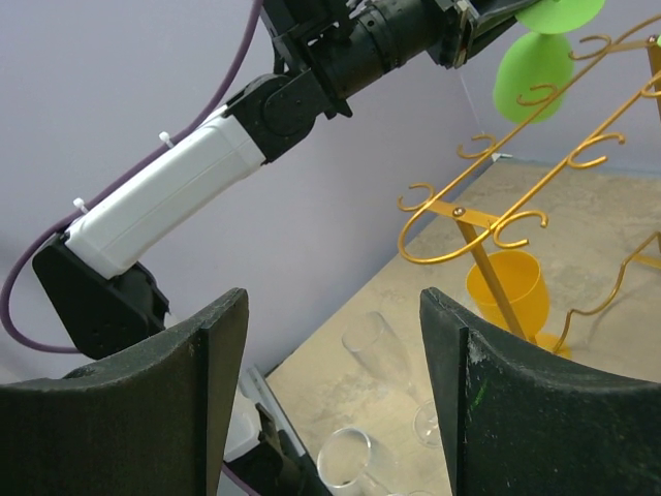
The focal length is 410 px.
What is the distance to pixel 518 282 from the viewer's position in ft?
1.604

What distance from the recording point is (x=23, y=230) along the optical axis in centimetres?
62.1

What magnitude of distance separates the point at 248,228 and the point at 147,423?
28.00 inches

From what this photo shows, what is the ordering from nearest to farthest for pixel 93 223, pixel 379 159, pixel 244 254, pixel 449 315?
pixel 449 315, pixel 93 223, pixel 244 254, pixel 379 159

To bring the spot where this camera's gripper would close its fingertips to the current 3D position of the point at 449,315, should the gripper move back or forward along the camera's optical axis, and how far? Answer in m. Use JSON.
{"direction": "back", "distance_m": 0.036}

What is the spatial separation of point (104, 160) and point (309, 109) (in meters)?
0.461

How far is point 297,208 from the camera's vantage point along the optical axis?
798 millimetres

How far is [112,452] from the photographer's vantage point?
0.062m

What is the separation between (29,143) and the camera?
0.599m

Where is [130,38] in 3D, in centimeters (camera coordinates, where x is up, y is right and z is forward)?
(33.0, -31.8, 61.7)

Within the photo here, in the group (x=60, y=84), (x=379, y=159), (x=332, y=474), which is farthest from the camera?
(x=379, y=159)

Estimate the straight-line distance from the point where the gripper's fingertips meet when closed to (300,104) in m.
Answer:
0.238

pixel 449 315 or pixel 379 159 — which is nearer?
pixel 449 315

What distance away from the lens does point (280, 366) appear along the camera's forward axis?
2.689 feet

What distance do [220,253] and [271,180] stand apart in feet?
0.544

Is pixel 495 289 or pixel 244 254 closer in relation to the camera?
pixel 495 289

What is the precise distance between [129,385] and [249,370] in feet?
2.706

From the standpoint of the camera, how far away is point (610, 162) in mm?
737

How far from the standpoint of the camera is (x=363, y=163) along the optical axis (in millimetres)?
838

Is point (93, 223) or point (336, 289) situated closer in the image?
point (93, 223)

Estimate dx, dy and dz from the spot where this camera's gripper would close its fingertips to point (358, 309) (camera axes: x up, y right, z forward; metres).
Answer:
(-0.096, 0.044, 0.668)

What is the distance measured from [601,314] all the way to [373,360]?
12.98 inches

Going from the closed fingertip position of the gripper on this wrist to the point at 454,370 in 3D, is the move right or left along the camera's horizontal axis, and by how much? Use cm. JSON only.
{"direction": "right", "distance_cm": 3.2}

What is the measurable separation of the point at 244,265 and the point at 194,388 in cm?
70.1

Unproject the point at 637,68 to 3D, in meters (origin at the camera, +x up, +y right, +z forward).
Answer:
(0.278, 0.452, 0.603)

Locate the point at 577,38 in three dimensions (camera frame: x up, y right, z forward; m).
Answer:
(0.344, 0.386, 0.642)

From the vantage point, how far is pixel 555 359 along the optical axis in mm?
83
